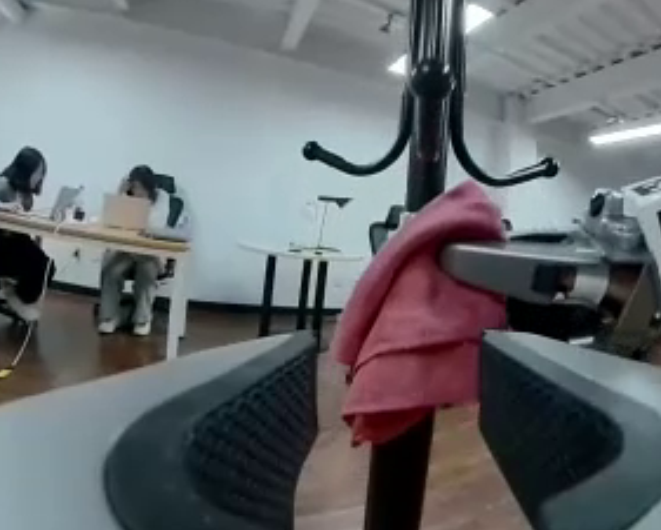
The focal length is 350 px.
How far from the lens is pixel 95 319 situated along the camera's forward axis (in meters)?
2.63

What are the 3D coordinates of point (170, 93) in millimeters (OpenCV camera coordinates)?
(-1543, -1502, 2952)

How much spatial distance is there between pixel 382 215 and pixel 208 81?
2225 millimetres

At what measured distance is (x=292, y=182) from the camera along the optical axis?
11.223 ft

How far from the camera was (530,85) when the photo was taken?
3.55m

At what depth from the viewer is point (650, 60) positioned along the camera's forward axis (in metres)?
2.16

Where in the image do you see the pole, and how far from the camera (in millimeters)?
(424, 20), 247 millimeters

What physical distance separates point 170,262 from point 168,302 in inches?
18.63

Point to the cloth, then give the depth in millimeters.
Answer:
(408,312), 223 millimeters

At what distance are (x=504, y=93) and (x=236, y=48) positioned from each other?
133.59 inches

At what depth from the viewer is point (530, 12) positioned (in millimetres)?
1962

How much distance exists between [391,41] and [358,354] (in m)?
3.76

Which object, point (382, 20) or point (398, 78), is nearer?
point (382, 20)

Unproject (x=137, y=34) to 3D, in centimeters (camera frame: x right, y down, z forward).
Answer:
(-192.2, -202.4, 273.6)

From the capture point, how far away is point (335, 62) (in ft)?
10.74

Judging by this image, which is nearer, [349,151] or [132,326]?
[132,326]

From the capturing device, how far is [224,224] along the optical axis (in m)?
3.33

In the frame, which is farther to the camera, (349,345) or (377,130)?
(377,130)

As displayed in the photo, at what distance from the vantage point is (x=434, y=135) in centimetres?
24.6
